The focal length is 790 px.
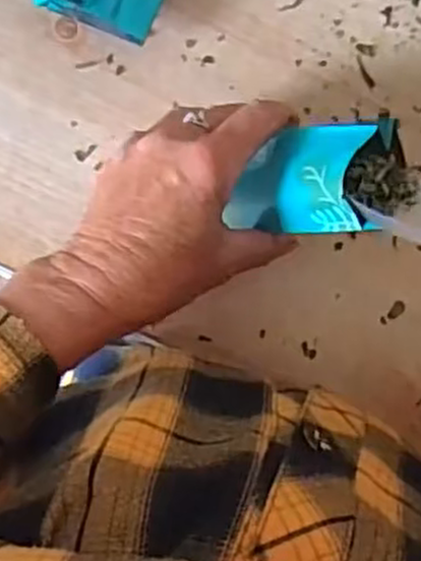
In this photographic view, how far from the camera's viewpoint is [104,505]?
0.259 meters

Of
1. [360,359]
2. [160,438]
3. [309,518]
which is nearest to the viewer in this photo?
[309,518]

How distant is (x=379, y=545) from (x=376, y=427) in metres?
0.111

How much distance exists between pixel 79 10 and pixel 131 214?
0.471 ft

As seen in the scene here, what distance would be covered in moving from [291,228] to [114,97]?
0.148 m

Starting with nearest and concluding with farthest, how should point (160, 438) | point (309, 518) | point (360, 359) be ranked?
point (309, 518) → point (160, 438) → point (360, 359)

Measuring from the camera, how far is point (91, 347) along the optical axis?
0.329 meters

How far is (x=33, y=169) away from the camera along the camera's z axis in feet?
1.464

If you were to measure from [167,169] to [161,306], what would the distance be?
6.0 centimetres

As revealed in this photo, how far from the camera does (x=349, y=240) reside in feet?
1.458

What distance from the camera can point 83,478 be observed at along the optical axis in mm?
270

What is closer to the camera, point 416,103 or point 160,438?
point 160,438

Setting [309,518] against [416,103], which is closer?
[309,518]

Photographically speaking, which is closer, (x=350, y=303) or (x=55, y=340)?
(x=55, y=340)

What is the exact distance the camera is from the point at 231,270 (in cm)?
36.8

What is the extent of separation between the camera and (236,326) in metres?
0.436

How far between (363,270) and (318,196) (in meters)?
0.117

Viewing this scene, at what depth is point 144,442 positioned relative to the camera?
0.292 metres

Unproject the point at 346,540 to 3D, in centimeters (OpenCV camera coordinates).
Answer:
(4.4, 8.4, 24.9)

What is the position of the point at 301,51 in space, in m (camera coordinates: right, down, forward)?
(0.053, -0.131, 0.457)

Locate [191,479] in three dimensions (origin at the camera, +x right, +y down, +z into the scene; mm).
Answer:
(-6, 68, 265)

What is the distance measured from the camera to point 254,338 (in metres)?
0.436
